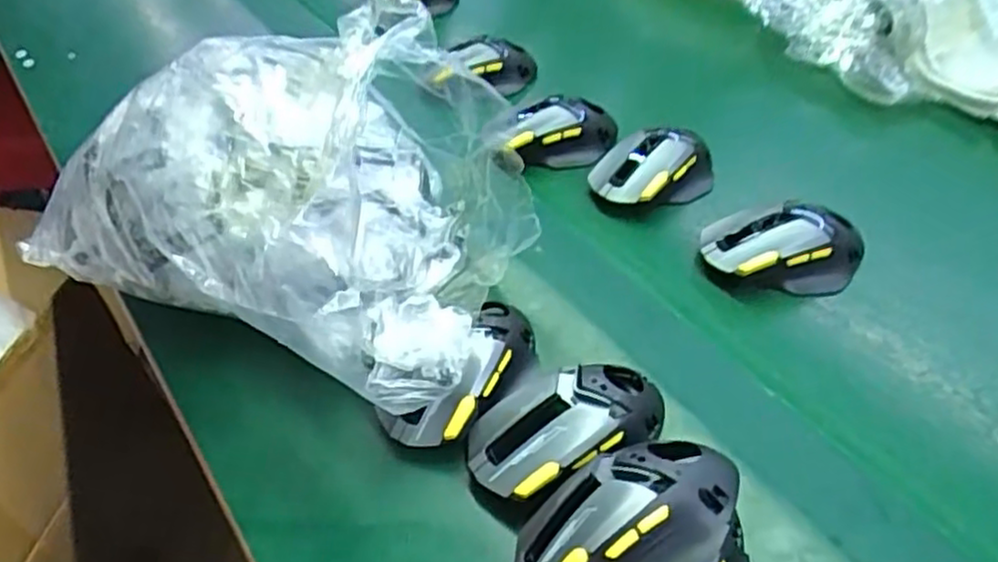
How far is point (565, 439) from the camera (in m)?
0.398
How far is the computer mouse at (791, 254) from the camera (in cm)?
50.7
